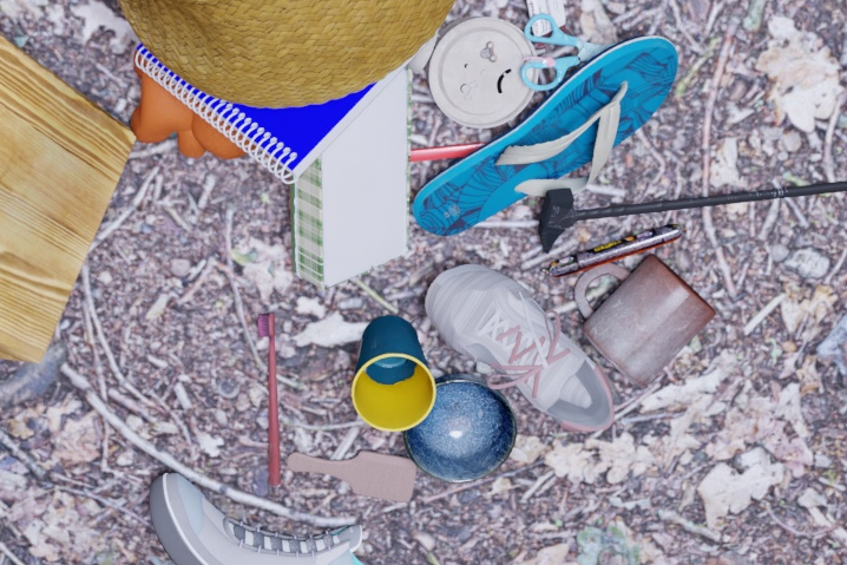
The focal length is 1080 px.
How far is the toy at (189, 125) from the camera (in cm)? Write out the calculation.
Edges: (135, 66), (247, 154)
Real span across the line of sight ≈ 13.2 cm
Apparent span = √((247 - 135)² + (154 - 66)²) = 142 px
Distance = focal length × real span / apparent span = 1080 × 13.2 / 142 = 100.4 cm
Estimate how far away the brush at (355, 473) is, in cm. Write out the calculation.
Edges: (286, 460), (414, 482)
Real span across the line of sight ≈ 13.7 cm
Apparent span = √((414 - 286)² + (482 - 460)²) = 130 px
Distance = focal length × real span / apparent span = 1080 × 13.7 / 130 = 113.8 cm
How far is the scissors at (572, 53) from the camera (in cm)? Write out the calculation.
Edges: (527, 21), (595, 56)
Real span across the line of sight ≈ 7.2 cm
Apparent span = √((595 - 527)² + (56 - 21)²) = 76 px
Distance = focal length × real span / apparent span = 1080 × 7.2 / 76 = 102.3 cm
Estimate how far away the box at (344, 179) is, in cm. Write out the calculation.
Edges: (405, 69), (319, 286)
Real span across the line of sight ≈ 21.6 cm
Apparent span = √((405 - 319)² + (286 - 69)²) = 233 px
Distance = focal length × real span / apparent span = 1080 × 21.6 / 233 = 100.1 cm
